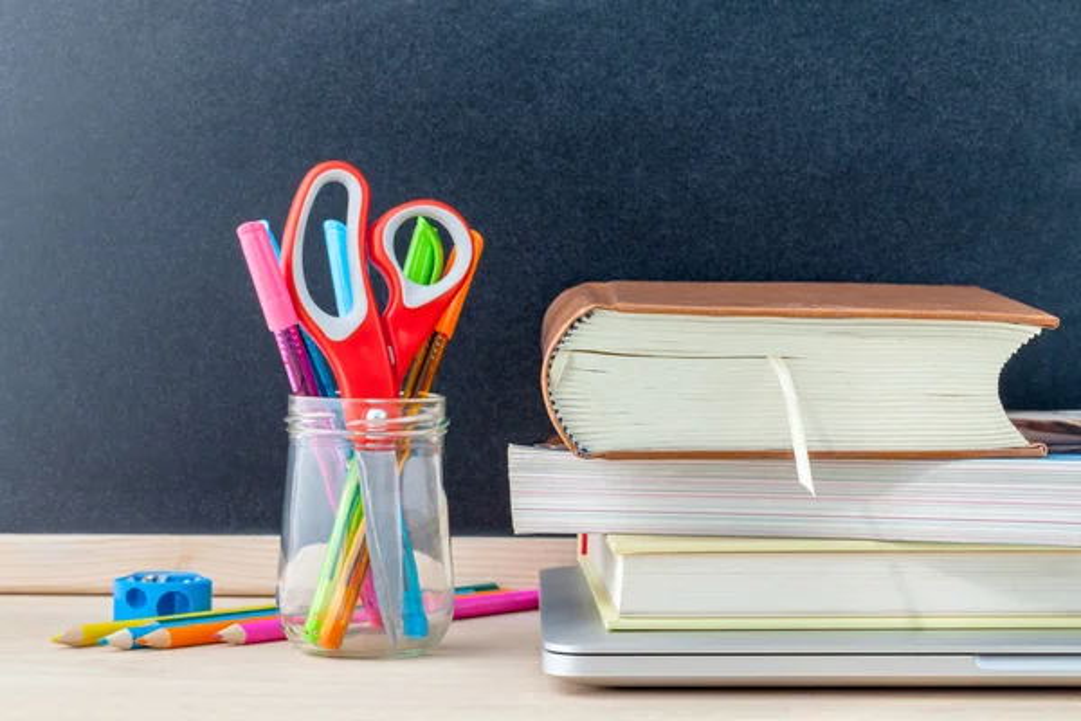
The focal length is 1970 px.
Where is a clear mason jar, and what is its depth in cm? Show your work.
Location: (364, 529)
Opposite edges: (364, 657), (366, 401)
Span in pixels = √((366 − 364)² + (657 − 401)²) = 256 px
True span ≈ 9.2 cm
Distance from the camera = focal length × true span / span in pixels = 1970 × 9.2 / 256 = 70.8 cm
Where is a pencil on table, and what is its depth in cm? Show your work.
Location: (116, 626)
Opposite edges: (53, 638), (274, 606)
Span in pixels = √((274 − 53)² + (638 − 606)²) = 223 px
True span ≈ 8.2 cm
Distance from the camera = focal length × true span / span in pixels = 1970 × 8.2 / 223 = 72.4 cm
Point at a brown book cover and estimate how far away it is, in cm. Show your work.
Location: (786, 307)
Opposite edges: (545, 325), (1056, 325)
Span in pixels = 1056 − 545 = 511 px
True span ≈ 18.2 cm
Distance from the camera = focal length × true span / span in pixels = 1970 × 18.2 / 511 = 70.2 cm
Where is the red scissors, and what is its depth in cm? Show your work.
Location: (363, 327)
Opposite edges: (352, 166), (388, 397)
Span in pixels = √((388 − 352)² + (397 − 166)²) = 234 px
True span ≈ 8.4 cm
Distance from the camera = focal length × true span / span in pixels = 1970 × 8.4 / 234 = 70.7 cm
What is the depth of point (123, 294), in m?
0.866
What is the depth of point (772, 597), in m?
0.689
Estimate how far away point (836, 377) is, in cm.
68.7
